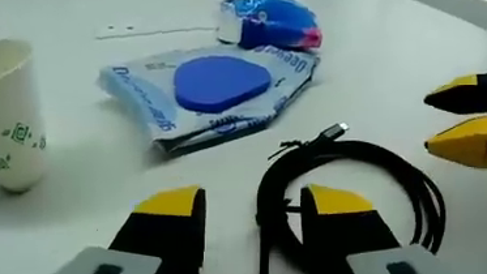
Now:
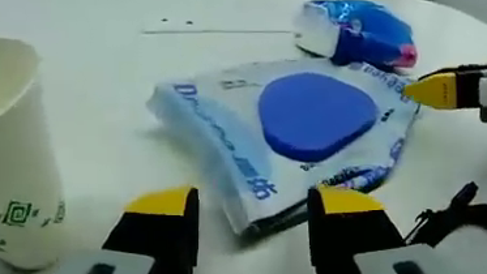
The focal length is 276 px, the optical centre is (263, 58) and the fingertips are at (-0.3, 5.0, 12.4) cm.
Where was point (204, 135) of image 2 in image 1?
[131, 96]
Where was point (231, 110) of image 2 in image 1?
[153, 82]
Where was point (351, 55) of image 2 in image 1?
[257, 40]
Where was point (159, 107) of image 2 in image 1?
[103, 83]
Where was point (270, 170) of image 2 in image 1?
[175, 116]
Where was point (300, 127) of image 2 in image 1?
[202, 90]
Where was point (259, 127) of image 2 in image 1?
[172, 91]
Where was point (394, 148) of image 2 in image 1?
[278, 103]
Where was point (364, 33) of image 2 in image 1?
[269, 21]
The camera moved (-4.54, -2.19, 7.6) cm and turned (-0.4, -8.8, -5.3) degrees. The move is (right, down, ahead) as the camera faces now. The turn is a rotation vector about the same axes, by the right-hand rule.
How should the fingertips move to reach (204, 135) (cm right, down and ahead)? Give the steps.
Same point in image 1: (131, 96)
Lens distortion: large, but it mostly cancels out here
With the camera's turn undone = (131, 96) rotated by (0.4, 8.8, 5.3) degrees = (177, 82)
Disparity in y = 82 - 135 = -53 px
Pixels from centre = 82 - 58 = 24 px
Depth = (focal length · move down - pixels from centre · move ahead) / disparity = (276 · (-2.19) - 24 · 7.6) / (-53) = (-604.44 - 182.4) / (-53) = -786.84 / (-53) = 14.8 cm
Right of the camera ≈ -3.3 cm
Down from the camera ≈ 4.3 cm
Offset = (right, down, depth) - fingertips = (-3.3, 4.3, 14.8) - (-0.3, 5.0, 12.4) = (-3.0, -0.7, 2.4) cm
Between the fingers? no
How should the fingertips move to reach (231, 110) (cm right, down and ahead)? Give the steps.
Same point in image 1: (153, 82)
Lens distortion: small
With the camera's turn undone = (153, 82) rotated by (0.4, 8.8, 5.3) degrees = (198, 71)
Disparity in y = 71 - 110 = -39 px
Pixels from centre = 71 - 58 = 13 px
Depth = (focal length · move down - pixels from centre · move ahead) / disparity = (276 · (-2.19) - 13 · 7.6) / (-39) = (-604.44 - 98.8) / (-39) = -703.24 / (-39) = 18.0 cm
Right of the camera = (x - centre x) · depth / focal length = (231 - 263) · 18.0 / 276 = -2.1 cm
Down from the camera = (y - centre y) · depth / focal length = (110 - 58) · 18.0 / 276 = 3.4 cm
Offset = (right, down, depth) - fingertips = (-2.1, 3.4, 18.0) - (-0.3, 5.0, 12.4) = (-1.8, -1.6, 5.6) cm
Between the fingers? no
